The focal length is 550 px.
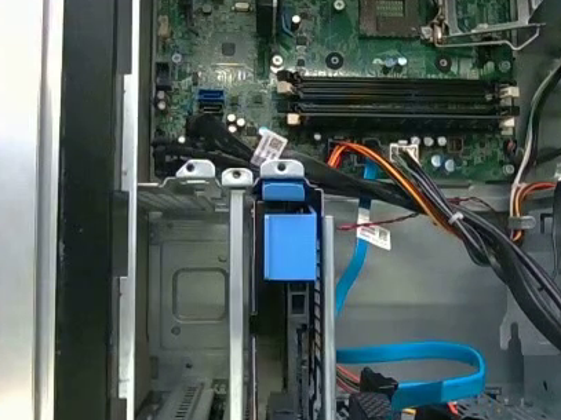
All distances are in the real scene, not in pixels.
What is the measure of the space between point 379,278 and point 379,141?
3.93 inches

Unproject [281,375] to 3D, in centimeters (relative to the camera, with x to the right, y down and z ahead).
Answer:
(0.1, 6.6, 21.9)

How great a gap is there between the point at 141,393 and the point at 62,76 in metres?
0.184

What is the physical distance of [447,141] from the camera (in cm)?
36.1

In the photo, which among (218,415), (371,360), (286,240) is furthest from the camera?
(218,415)

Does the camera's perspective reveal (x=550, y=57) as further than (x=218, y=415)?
Yes

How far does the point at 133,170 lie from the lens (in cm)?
20.6

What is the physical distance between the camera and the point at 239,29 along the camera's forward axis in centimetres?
36.5

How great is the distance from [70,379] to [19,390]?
0.657 feet

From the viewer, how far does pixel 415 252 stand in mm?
381

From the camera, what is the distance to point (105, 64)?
202 millimetres

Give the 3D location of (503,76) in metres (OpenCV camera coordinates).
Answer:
(0.154, -0.092, 0.372)

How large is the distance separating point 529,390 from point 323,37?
273 mm

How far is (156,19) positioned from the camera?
36.0 cm

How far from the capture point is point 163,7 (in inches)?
14.29

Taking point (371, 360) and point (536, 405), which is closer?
point (371, 360)

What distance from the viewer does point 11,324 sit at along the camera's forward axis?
0.362m

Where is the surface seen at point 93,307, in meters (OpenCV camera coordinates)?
(-0.067, 0.035, 0.196)

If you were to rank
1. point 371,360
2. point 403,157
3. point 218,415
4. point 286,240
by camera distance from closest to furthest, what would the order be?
point 286,240 → point 371,360 → point 218,415 → point 403,157

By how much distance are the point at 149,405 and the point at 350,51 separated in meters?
0.258

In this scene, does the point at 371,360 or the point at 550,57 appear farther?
the point at 550,57

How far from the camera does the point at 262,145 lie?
289mm

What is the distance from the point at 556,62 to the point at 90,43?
0.325 metres
